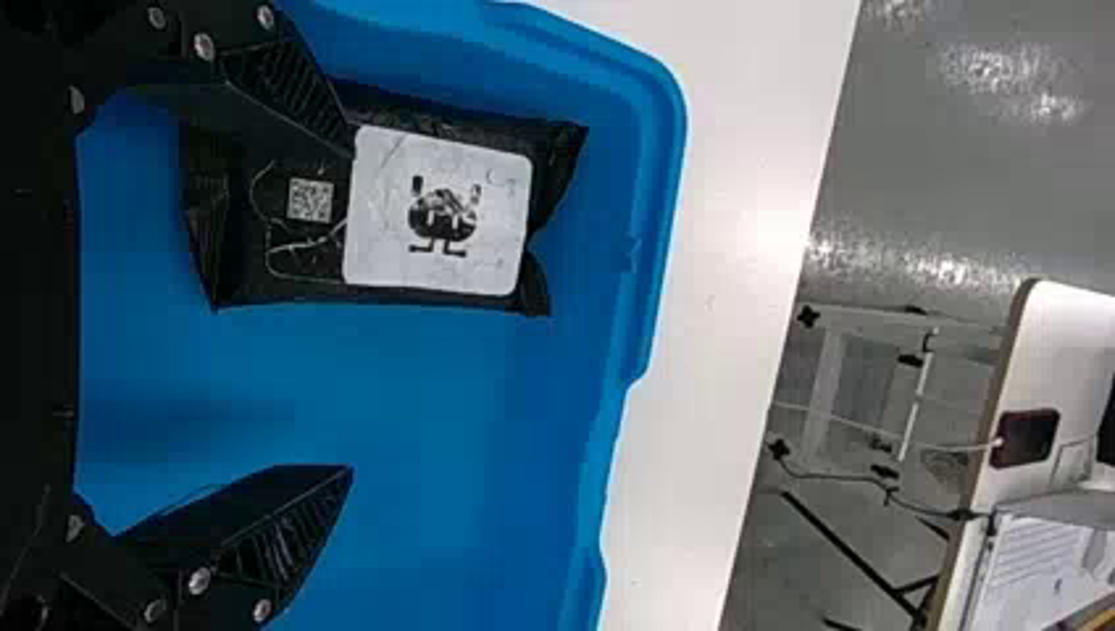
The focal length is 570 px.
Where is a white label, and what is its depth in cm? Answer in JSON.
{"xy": [440, 203], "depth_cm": 21.4}
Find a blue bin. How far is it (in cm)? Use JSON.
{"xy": [461, 400], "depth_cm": 27.3}
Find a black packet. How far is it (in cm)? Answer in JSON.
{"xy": [264, 203], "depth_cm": 19.3}
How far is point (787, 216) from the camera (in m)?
0.373
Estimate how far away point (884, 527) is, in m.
2.132
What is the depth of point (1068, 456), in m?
0.884
